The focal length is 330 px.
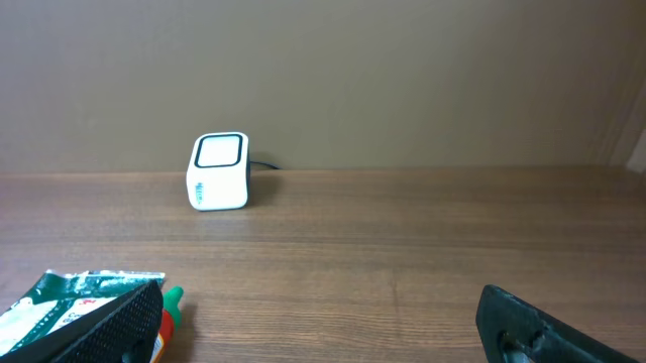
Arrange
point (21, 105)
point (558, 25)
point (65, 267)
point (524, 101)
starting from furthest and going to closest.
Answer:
point (21, 105) → point (524, 101) → point (558, 25) → point (65, 267)

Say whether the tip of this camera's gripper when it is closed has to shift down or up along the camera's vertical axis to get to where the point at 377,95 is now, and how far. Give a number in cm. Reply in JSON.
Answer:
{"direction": "up", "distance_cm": 18.4}

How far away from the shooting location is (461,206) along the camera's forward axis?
1.626 ft

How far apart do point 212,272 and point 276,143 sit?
11.90 inches

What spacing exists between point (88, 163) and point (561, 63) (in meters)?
0.891

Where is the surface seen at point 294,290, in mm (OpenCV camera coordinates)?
(-28, 119, 351)

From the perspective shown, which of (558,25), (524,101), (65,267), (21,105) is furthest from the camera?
(21,105)

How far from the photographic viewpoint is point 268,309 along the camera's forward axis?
329mm

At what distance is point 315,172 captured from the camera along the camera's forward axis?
2.044ft

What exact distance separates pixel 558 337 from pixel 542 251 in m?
0.404

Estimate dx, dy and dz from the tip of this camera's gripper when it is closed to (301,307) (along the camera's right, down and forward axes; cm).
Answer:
(-1.9, 9.3, 23.5)

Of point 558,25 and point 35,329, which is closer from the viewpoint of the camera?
point 35,329

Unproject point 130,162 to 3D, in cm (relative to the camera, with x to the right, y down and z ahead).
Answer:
(-37.9, -3.5, 65.1)

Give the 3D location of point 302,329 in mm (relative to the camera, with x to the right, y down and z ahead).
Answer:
(-17, 140, 306)

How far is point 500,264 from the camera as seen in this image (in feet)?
1.238

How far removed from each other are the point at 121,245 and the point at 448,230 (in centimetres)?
43.8

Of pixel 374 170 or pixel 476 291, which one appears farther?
pixel 374 170

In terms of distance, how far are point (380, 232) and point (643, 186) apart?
47.1 centimetres

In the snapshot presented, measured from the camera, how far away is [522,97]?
56.3 cm

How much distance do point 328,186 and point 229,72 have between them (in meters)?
0.261

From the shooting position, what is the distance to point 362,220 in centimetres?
46.9

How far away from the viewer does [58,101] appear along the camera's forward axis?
60.1cm

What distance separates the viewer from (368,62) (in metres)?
0.548

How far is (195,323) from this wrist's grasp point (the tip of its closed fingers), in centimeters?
27.2

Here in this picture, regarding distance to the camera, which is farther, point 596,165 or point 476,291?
point 596,165

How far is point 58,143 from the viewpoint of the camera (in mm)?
640

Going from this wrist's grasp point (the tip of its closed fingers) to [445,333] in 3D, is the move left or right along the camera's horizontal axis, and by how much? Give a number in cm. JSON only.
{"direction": "right", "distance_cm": 11.5}
